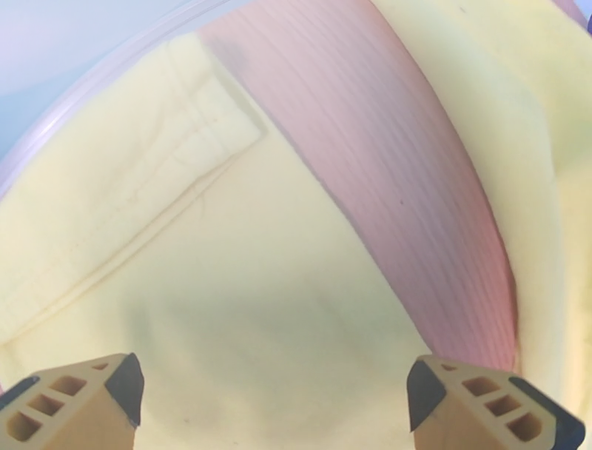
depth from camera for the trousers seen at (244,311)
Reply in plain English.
The distance between the lens and the trousers seen at (244,311) is 4.5 inches.
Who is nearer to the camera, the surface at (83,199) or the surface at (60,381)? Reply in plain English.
When the surface at (83,199) and the surface at (60,381) are compared by distance to the camera, the closer is the surface at (60,381).
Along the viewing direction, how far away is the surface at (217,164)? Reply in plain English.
The range from the camera to the surface at (217,164) is 4.2 inches.
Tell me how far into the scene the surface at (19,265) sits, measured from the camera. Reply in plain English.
The depth of the surface at (19,265) is 4.2 inches.
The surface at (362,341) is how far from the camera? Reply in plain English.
The camera sees the surface at (362,341) at a depth of 4.4 inches.
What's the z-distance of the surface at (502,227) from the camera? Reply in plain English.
The surface at (502,227) appears at a camera distance of 4.1 inches.
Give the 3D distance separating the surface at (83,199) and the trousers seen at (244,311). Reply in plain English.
A string stretched from the surface at (83,199) to the trousers seen at (244,311) would measure 3.0 inches.
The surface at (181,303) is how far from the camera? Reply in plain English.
The estimated depth of the surface at (181,303) from the camera is 4.5 inches.
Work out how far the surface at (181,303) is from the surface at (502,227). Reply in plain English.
In the real scene, the surface at (181,303) and the surface at (502,227) are separated by 5.3 inches, point to point.
